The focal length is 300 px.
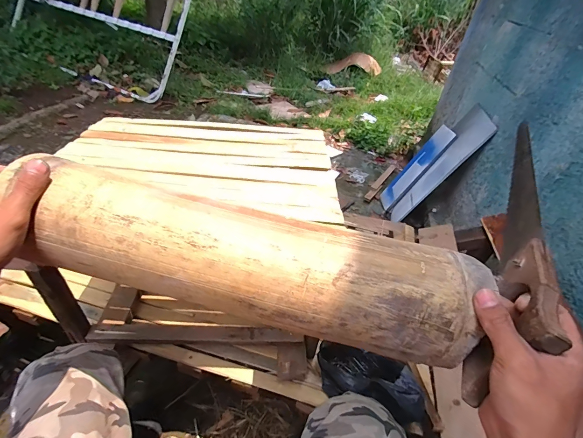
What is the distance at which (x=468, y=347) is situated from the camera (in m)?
0.279

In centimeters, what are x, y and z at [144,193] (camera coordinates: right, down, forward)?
(-15.0, -2.6, 30.6)

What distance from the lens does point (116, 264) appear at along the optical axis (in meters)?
0.296

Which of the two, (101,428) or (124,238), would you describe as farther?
(101,428)

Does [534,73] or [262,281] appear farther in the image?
[534,73]

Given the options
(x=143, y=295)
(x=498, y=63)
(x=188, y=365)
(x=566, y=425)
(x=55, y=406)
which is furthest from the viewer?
(x=498, y=63)

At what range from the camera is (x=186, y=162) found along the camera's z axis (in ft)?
1.892

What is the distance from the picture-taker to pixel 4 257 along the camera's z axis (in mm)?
264

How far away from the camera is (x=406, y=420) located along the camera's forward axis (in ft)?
1.839

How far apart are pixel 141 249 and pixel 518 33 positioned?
1.587 metres

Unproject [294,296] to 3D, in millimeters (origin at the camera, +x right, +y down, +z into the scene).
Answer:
(2, 72, 283)

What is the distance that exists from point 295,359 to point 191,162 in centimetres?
45.7

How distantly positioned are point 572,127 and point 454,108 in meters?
1.049

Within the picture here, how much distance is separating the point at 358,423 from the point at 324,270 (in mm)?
280

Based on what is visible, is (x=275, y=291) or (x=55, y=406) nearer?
(x=275, y=291)

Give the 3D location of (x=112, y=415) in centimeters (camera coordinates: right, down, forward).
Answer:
(-26.5, 29.1, 44.8)

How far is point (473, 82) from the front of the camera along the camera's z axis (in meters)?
1.583

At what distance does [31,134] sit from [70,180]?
8.464 ft

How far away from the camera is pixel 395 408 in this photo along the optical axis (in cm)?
55.7

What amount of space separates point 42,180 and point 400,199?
1.628m

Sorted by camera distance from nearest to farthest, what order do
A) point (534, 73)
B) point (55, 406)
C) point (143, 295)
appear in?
point (55, 406) → point (143, 295) → point (534, 73)

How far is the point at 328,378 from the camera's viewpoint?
0.636 meters

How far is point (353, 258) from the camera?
28.8 centimetres
